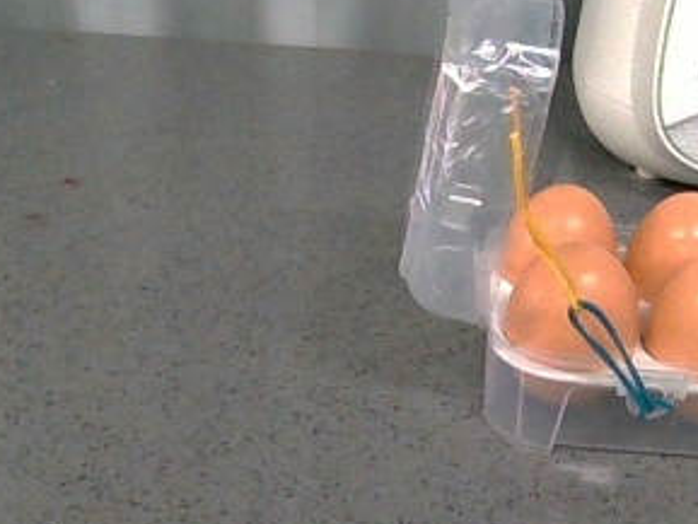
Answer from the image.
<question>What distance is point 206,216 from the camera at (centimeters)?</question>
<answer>46.8 cm</answer>
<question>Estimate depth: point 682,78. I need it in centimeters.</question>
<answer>46.0 cm</answer>
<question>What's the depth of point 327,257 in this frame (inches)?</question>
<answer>17.0 in</answer>
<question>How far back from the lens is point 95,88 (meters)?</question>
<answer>0.649 m</answer>
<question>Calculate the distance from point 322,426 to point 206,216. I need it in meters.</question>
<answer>0.178 m</answer>
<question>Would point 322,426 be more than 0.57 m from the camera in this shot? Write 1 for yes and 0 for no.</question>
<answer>0</answer>
